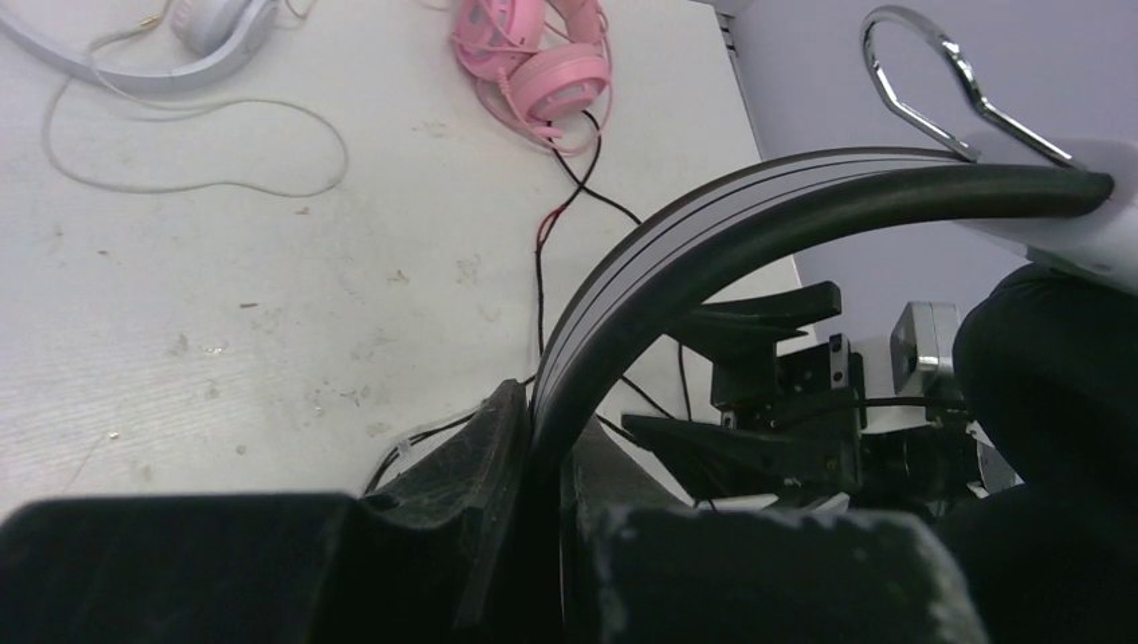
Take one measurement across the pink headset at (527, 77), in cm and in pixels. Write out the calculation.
Real span ≈ 13.5 cm
Endpoints: (475, 77), (611, 77)
Apparent span = 611 − 475 = 136 px
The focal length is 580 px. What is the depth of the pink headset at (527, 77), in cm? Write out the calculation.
Depth = focal length × real span ÷ apparent span = 580 × 13.5 ÷ 136 = 57.6 cm
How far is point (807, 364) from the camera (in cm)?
36.2
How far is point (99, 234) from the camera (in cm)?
40.7
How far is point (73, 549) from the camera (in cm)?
3.3
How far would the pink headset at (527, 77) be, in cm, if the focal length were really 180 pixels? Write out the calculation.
Depth = focal length × real span ÷ apparent span = 180 × 13.5 ÷ 136 = 17.9 cm
